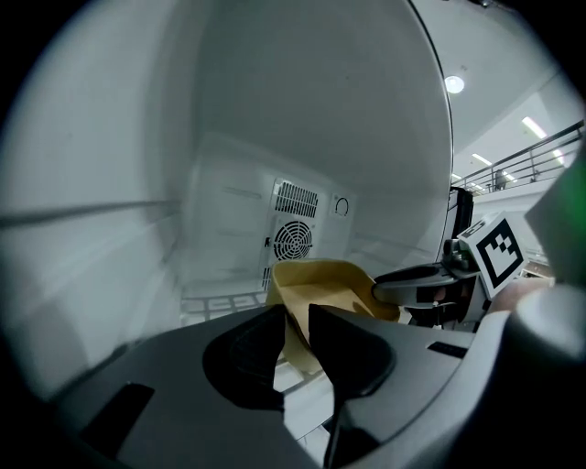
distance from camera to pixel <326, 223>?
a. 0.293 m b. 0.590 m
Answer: a
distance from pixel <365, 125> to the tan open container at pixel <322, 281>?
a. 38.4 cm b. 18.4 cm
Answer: b
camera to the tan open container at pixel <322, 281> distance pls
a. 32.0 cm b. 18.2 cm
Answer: b
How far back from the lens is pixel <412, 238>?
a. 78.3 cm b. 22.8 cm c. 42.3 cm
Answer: b
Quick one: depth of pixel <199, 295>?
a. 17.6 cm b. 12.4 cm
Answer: a
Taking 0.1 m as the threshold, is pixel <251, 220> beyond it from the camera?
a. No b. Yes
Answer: b
